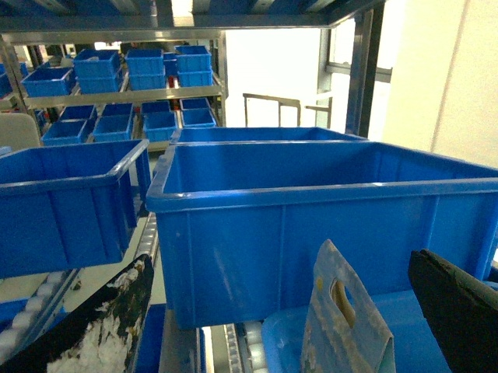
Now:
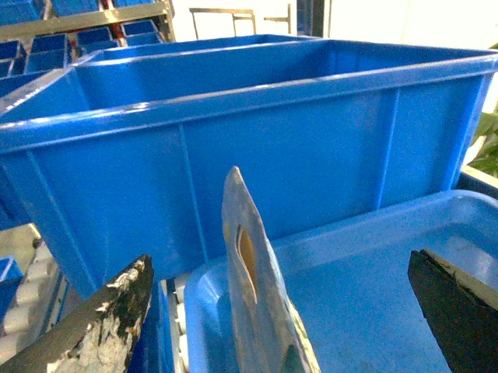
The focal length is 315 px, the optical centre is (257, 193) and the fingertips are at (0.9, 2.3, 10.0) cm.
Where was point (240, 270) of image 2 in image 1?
[333, 309]
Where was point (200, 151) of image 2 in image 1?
[291, 227]
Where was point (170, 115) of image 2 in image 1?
[278, 199]
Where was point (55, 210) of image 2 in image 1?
[189, 253]
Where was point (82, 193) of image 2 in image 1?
[207, 247]
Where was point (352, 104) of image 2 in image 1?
[401, 204]
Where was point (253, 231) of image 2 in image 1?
[349, 282]
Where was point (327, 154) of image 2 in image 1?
[382, 239]
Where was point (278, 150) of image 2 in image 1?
[345, 232]
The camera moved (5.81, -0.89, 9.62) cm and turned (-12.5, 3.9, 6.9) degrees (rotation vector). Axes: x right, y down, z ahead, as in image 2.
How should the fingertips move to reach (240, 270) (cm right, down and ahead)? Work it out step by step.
Same point in image 1: (333, 309)
Lens distortion: small
With the camera's turn undone = (333, 309) rotated by (12.5, -3.9, -6.9) degrees = (316, 227)
Parallax in x = 316 - 240 = 76 px
Pixels from centre = 316 - 257 = 59 px
Depth = (focal length × move right - pixels from centre × move ahead) / parallax = (315 × 5.81 - 59 × 9.62) / 76 = (1830.15 - 567.58) / 76 = 1262.57 / 76 = 16.6 cm
Right of the camera = (x - centre x) × depth / focal length = (240 - 257) × 16.6 / 315 = -0.9 cm
Down from the camera = (y - centre y) × depth / focal length = (270 - 193) × 16.6 / 315 = 4.1 cm
Offset = (right, down, depth) - fingertips = (-0.9, 4.1, 16.6) - (0.9, 2.3, 10.0) = (-1.8, 1.8, 6.6) cm
If I closed now, would that point be between the fingertips? no
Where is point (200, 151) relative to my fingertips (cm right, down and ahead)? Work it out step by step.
Same point in image 1: (291, 227)
Lens distortion: small
With the camera's turn undone = (291, 227) rotated by (12.5, -3.9, -6.9) degrees = (269, 155)
Parallax in x = 269 - 200 = 69 px
Pixels from centre = 269 - 257 = 12 px
Depth = (focal length × move right - pixels from centre × move ahead) / parallax = (315 × 5.81 - 12 × 9.62) / 69 = (1830.15 - 115.44) / 69 = 1714.71 / 69 = 24.9 cm
Right of the camera = (x - centre x) × depth / focal length = (200 - 257) × 24.9 / 315 = -4.5 cm
Down from the camera = (y - centre y) × depth / focal length = (151 - 193) × 24.9 / 315 = -3.3 cm
Offset = (right, down, depth) - fingertips = (-4.5, -3.3, 24.9) - (0.9, 2.3, 10.0) = (-5.4, -5.6, 14.9) cm
If I closed now, would that point be between the fingertips? no
